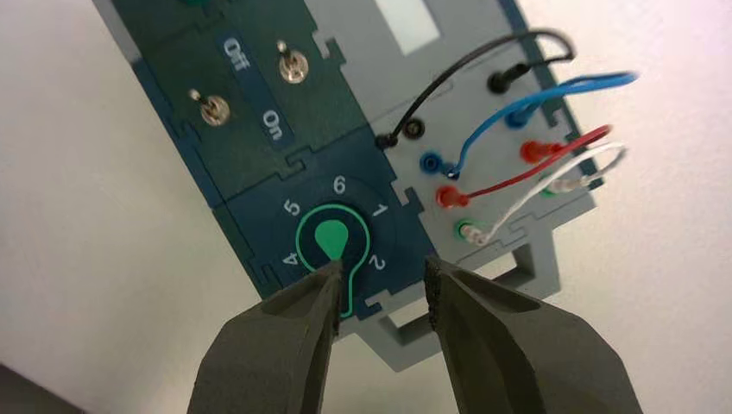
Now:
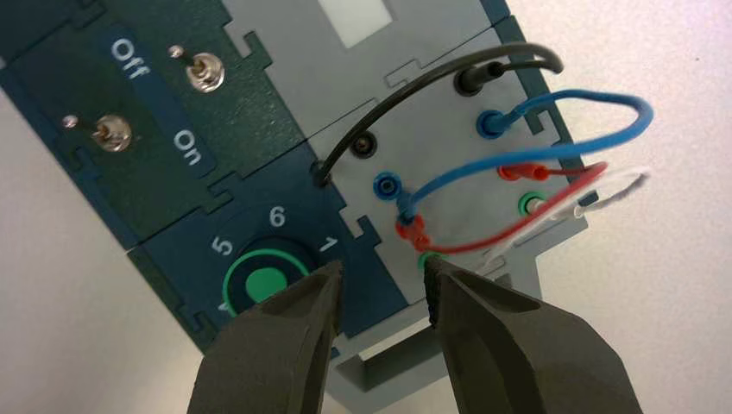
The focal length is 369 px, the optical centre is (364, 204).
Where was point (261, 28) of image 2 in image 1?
[340, 36]
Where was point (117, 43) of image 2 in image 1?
[228, 42]
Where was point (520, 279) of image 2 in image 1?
[539, 251]
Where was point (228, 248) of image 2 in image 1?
[296, 210]
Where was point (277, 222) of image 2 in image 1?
[339, 189]
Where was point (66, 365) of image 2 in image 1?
[118, 334]
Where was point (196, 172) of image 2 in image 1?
[277, 145]
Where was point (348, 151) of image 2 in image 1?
[401, 132]
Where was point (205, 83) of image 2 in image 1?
[293, 75]
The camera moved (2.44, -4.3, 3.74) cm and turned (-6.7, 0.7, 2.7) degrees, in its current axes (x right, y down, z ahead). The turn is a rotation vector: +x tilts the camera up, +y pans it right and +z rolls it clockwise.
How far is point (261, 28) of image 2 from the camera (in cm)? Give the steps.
Match in image 1: (340, 36)
Lens distortion: small
Without the rotation = (340, 36) rotated by (6.7, -0.7, -2.7) degrees = (324, -18)
Disparity in x = 324 − 261 = 63 px
Pixels from centre = 324 − 364 = -40 px
Depth = (focal length × move right − pixels from centre × move ahead) ÷ disparity = (369 × 2.44 − (-40) × 3.74) ÷ 63 = (900.36 − (-149.6)) ÷ 63 = 1049.96 ÷ 63 = 16.7 cm
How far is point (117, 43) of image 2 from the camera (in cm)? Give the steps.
Match in image 1: (228, 42)
Lens distortion: small
Without the rotation = (228, 42) rotated by (6.7, -0.7, -2.7) degrees = (205, -6)
Disparity in x = 205 − 117 = 88 px
Pixels from centre = 205 − 364 = -159 px
Depth = (focal length × move right − pixels from centre × move ahead) ÷ disparity = (369 × 2.44 − (-159) × 3.74) ÷ 88 = (900.36 − (-594.66)) ÷ 88 = 1495.02 ÷ 88 = 17.0 cm
